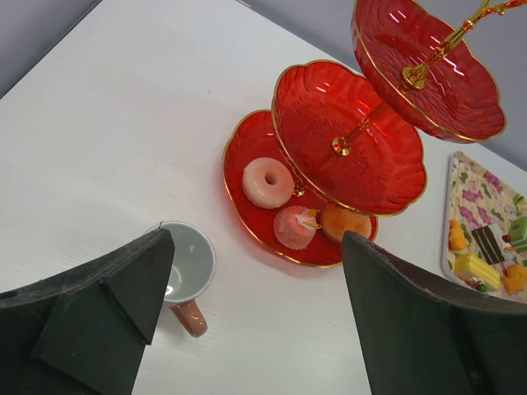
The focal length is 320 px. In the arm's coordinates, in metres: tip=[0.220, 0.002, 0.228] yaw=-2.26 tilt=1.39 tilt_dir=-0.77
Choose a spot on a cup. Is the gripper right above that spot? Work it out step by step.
Cup: pixel (193, 271)
Spot straight below the gripper: (194, 292)
Error right in the image ~ 0.001 m
Error up in the image ~ 0.024 m
Image right, in the arm's axes = (cos(yaw), sin(yaw)) = (cos(-2.26), sin(-2.26)) = (-0.636, -0.772)
Image up, in the arm's axes = (-sin(yaw), cos(yaw)) = (0.772, -0.636)
Move = error right * image right + error up * image up = 0.001 * (-0.636, -0.772) + 0.024 * (0.772, -0.636) = (0.018, -0.016) m
Target = tip + move = (0.220, 0.002) + (0.018, -0.016) = (0.238, -0.014) m
Length of the move = sqrt(0.018**2 + (-0.016)**2) = 0.024 m
Lined up (within 0.02 m)? 0.024 >= 0.02, so no
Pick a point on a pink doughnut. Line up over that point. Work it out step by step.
Pink doughnut: pixel (268, 181)
Spot straight below the gripper: (194, 292)
Error right in the image ~ 0.091 m
Error up in the image ~ 0.163 m
Image right, in the arm's axes = (cos(yaw), sin(yaw)) = (cos(-2.26), sin(-2.26)) = (-0.636, -0.772)
Image up, in the arm's axes = (-sin(yaw), cos(yaw)) = (0.772, -0.636)
Move = error right * image right + error up * image up = 0.091 * (-0.636, -0.772) + 0.163 * (0.772, -0.636) = (0.068, -0.174) m
Target = tip + move = (0.220, 0.002) + (0.068, -0.174) = (0.288, -0.172) m
Length of the move = sqrt(0.068**2 + (-0.174)**2) = 0.187 m
Already lined up (within 0.02 m)? 0.187 >= 0.02, so no
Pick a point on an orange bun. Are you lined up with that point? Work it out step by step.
Orange bun: pixel (338, 220)
Spot straight below the gripper: (194, 292)
Error right in the image ~ 0.183 m
Error up in the image ~ 0.118 m
Image right, in the arm's axes = (cos(yaw), sin(yaw)) = (cos(-2.26), sin(-2.26)) = (-0.636, -0.772)
Image up, in the arm's axes = (-sin(yaw), cos(yaw)) = (0.772, -0.636)
Move = error right * image right + error up * image up = 0.183 * (-0.636, -0.772) + 0.118 * (0.772, -0.636) = (-0.025, -0.216) m
Target = tip + move = (0.220, 0.002) + (-0.025, -0.216) = (0.195, -0.214) m
Length of the move = sqrt((-0.025)**2 + (-0.216)**2) = 0.217 m
Lined up (within 0.02 m)? 0.217 >= 0.02, so no
